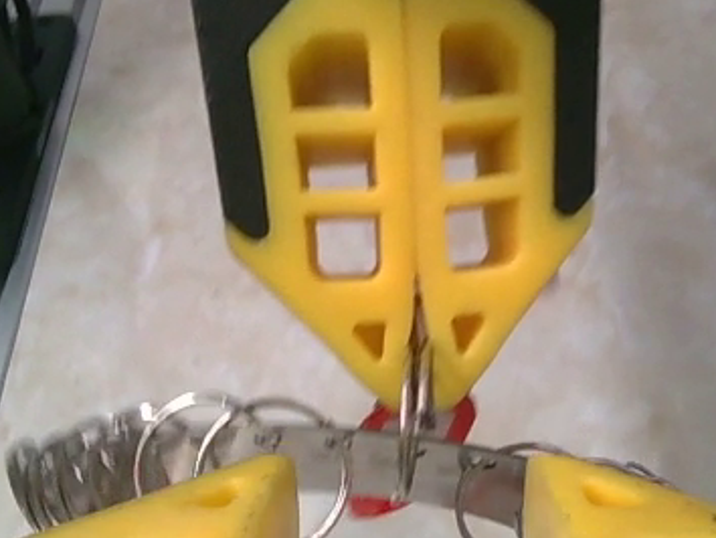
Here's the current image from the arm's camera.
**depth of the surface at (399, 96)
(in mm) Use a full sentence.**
The camera sees the surface at (399, 96) at a depth of 102 mm.

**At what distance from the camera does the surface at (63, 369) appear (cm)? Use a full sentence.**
From the viewpoint of this photo, the surface at (63, 369) is 36.1 cm away.

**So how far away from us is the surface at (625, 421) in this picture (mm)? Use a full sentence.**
The camera sees the surface at (625, 421) at a depth of 330 mm.

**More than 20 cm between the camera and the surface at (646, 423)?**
Yep.

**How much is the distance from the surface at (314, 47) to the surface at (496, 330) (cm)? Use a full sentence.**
Measured point to point, the surface at (314, 47) and the surface at (496, 330) are 4.7 cm apart.

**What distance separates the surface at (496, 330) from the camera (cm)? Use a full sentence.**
Measured from the camera, the surface at (496, 330) is 11.5 cm away.

